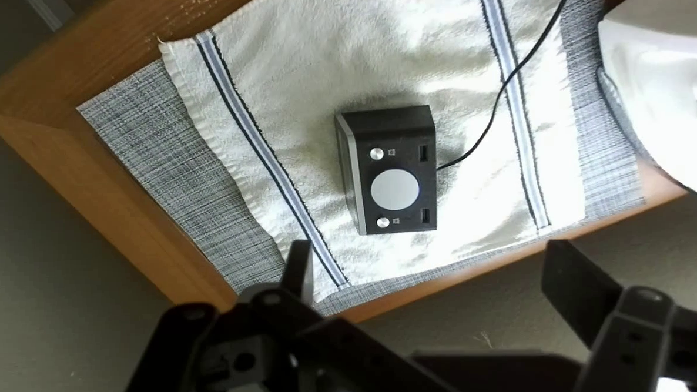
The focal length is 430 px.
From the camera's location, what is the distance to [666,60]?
0.998ft

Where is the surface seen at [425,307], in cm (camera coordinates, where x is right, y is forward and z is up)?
(9.7, 54.0, -14.0)

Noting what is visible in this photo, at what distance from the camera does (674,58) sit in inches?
11.73

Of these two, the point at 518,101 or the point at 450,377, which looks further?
the point at 518,101

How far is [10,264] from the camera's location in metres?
0.569

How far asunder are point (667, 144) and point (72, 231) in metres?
0.661

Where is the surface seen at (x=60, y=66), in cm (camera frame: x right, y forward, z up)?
(-25.4, 38.2, 11.4)

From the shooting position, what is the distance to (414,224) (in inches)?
15.18

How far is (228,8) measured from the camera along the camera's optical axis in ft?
1.165

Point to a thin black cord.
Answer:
(503, 87)

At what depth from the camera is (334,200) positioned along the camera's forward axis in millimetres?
436

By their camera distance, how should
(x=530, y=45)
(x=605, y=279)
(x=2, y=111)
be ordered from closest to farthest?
(x=605, y=279)
(x=530, y=45)
(x=2, y=111)

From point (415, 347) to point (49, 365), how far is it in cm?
53.0

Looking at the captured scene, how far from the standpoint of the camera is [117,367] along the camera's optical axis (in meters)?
0.644

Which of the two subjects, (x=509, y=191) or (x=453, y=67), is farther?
(x=509, y=191)

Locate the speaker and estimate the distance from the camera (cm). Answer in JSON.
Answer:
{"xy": [394, 174], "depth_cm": 35.2}

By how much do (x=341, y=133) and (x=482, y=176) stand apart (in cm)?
15.2

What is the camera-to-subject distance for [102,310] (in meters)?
0.602

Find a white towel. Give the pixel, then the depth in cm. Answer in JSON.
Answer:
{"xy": [322, 63], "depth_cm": 36.8}

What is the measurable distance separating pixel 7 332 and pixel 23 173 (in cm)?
23.7
